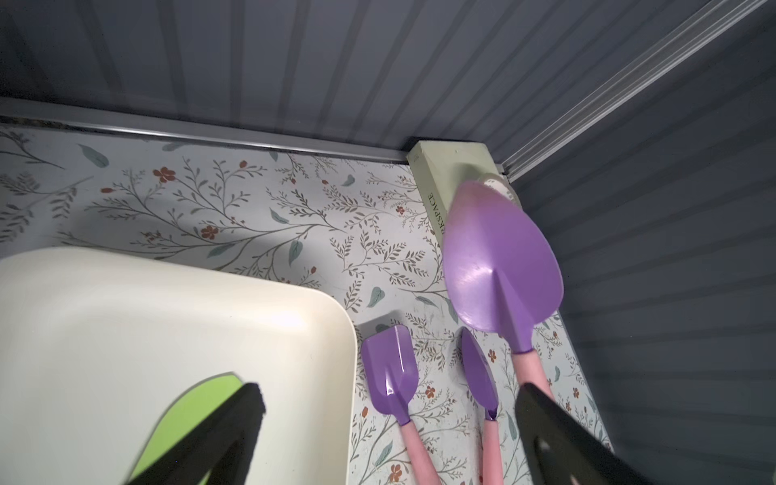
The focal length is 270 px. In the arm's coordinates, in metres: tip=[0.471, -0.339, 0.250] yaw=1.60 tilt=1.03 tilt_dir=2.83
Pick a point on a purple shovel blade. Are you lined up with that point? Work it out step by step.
Purple shovel blade: pixel (386, 349)
Spot straight below the gripper: (275, 392)
Error right in the image ≈ 0.115 m
Error up in the image ≈ 0.042 m
Image right, in the arm's axes = (cos(yaw), sin(yaw)) = (cos(1.60), sin(1.60)) = (-0.029, 1.000)
Image up, in the arm's axes = (-sin(yaw), cos(yaw)) = (-1.000, -0.029)
Move = error right × image right + error up × image up = 0.115 × (-0.029, 1.000) + 0.042 × (-1.000, -0.029) = (-0.045, 0.114) m
Goal = tip + move = (0.471, -0.339) + (-0.045, 0.114) = (0.426, -0.225) m
Length of the move = √((-0.045)² + 0.114²) = 0.123 m
Lined up (within 0.02 m)? 0.123 ≥ 0.02, so no
